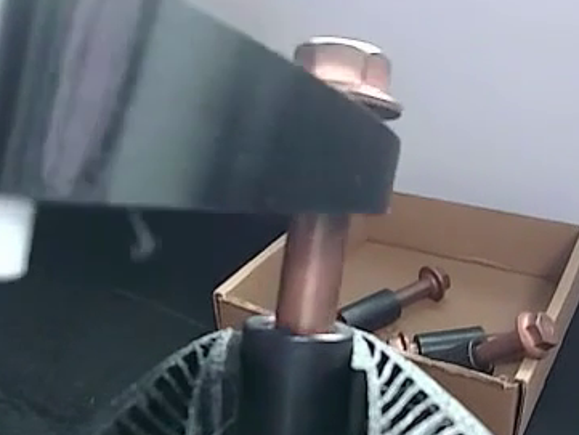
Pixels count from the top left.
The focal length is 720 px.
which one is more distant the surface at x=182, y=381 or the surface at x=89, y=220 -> Looks like the surface at x=89, y=220.
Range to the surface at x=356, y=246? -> I'd estimate 45.8 centimeters.
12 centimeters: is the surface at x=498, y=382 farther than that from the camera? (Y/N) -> Y
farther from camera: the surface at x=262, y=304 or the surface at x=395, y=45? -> The surface at x=395, y=45 is further.
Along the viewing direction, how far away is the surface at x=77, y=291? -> 42.4 centimeters or so.
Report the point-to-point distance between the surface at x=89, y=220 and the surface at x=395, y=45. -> Just about 24.1 centimeters.
